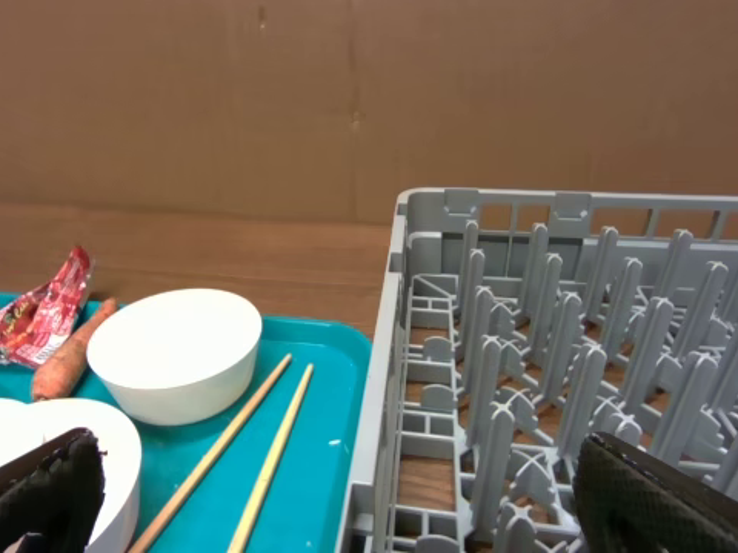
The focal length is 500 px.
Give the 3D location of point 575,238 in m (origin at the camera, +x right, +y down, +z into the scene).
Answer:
(0.180, -0.033, 0.448)

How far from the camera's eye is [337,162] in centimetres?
60.7

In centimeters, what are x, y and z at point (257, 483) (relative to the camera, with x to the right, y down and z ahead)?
(-6.5, 12.0, 28.7)

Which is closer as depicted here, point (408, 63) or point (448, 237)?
point (448, 237)

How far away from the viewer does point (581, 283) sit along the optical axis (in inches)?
18.13

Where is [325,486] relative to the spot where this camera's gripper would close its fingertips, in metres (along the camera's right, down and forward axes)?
(-0.020, 0.088, 0.196)

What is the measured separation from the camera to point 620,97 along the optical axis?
0.527 meters

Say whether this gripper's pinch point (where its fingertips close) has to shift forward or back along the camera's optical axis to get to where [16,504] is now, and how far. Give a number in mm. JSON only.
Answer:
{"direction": "back", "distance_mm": 27}

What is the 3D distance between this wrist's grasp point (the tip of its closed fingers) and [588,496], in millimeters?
47

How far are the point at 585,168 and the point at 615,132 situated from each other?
46 mm

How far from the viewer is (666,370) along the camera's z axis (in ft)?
1.121

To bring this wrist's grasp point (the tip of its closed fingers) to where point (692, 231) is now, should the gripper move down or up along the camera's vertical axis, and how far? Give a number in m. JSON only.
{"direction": "up", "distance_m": 0.073}

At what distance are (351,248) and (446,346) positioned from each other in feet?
0.755

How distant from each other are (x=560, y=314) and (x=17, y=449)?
32.9cm

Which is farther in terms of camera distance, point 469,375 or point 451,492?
point 469,375

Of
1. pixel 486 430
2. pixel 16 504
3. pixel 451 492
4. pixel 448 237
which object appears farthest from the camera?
pixel 448 237

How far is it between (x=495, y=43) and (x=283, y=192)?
0.980 feet

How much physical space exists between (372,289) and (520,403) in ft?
0.699

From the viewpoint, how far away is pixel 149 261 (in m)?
0.546

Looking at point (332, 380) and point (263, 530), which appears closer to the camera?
point (263, 530)

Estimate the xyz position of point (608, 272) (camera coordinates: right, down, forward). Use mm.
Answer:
(197, -3, 425)

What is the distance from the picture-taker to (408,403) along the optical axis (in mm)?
344

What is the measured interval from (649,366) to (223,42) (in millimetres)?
528

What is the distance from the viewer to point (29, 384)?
0.361m

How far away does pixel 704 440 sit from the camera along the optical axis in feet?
0.981

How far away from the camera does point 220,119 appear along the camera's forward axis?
1.980ft

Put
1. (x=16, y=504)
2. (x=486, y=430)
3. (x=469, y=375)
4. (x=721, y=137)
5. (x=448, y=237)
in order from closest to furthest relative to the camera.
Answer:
1. (x=16, y=504)
2. (x=486, y=430)
3. (x=469, y=375)
4. (x=448, y=237)
5. (x=721, y=137)
